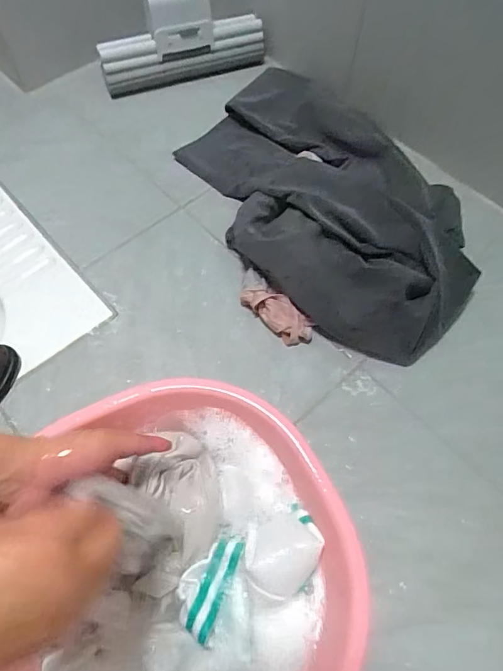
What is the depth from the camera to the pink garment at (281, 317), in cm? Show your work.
Opposite edges: (246, 288), (307, 343)
Real size across the view ≈ 11.8 cm
Size in the image = √((307 - 246)² + (343 - 288)²) = 82 px
Focal length ≈ 460 px
Distance from the camera = focal length · real size / size in the image = 460 · 11.8 / 82 = 66.2 cm
